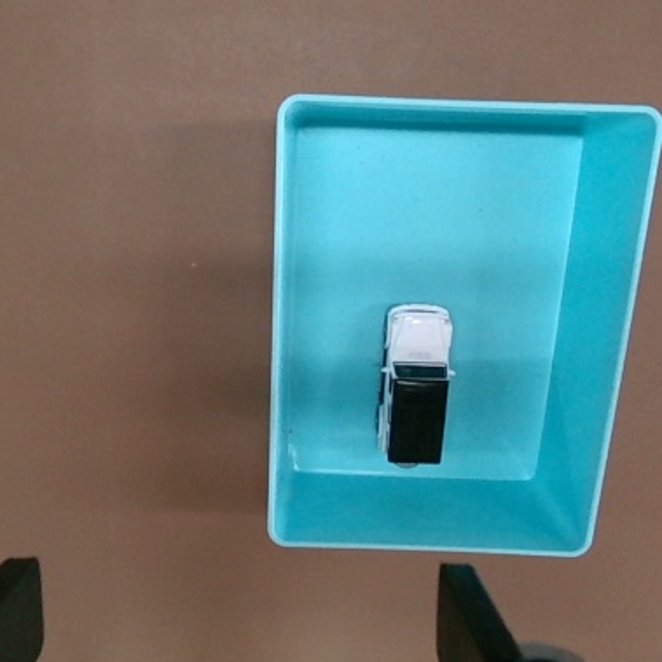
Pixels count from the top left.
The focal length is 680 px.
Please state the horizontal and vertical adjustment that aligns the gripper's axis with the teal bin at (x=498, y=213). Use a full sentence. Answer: The end effector points straight at the teal bin after shifting 18 cm right and 11 cm up.
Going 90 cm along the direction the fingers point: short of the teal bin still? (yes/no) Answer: No
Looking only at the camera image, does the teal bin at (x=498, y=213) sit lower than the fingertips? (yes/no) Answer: No.
